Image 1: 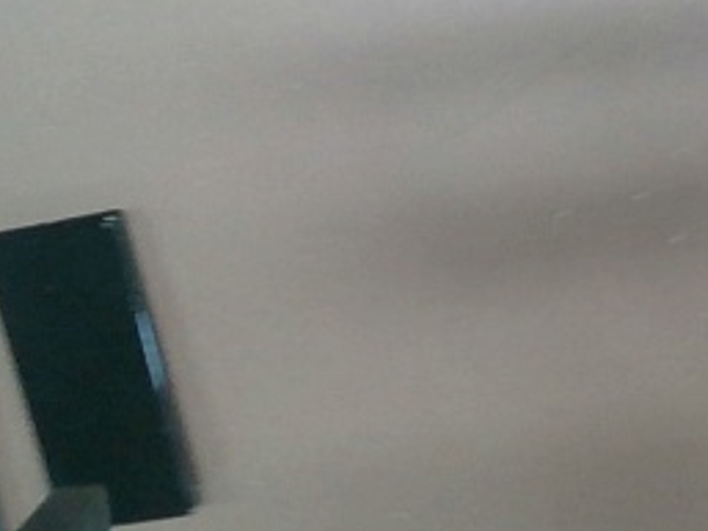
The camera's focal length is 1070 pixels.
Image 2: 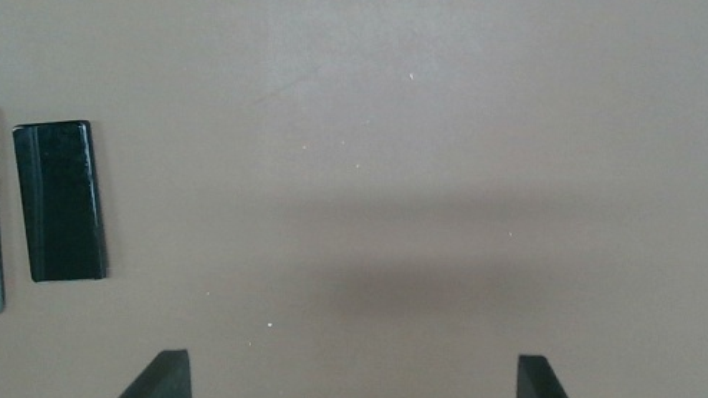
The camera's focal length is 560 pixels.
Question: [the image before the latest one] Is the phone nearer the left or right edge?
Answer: left

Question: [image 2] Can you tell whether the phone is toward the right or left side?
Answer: left

